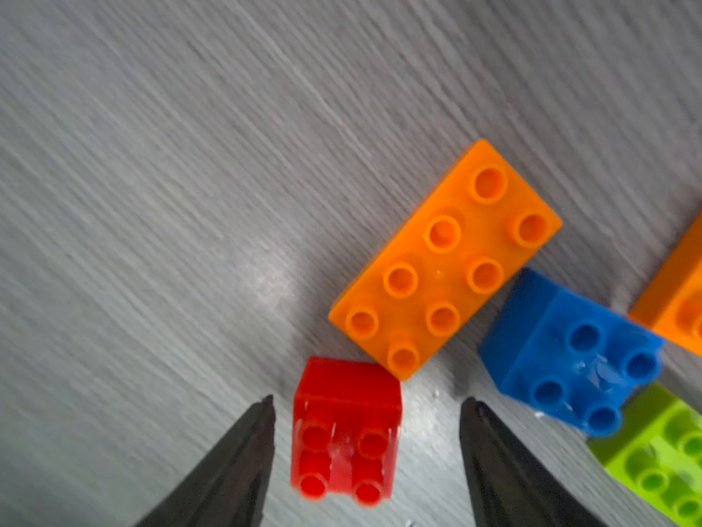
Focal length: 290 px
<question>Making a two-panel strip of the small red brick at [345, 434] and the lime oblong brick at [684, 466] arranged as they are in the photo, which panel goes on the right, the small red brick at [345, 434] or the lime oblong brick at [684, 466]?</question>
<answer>The lime oblong brick.</answer>
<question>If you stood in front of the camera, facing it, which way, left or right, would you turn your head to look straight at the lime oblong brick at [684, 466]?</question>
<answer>Left.</answer>
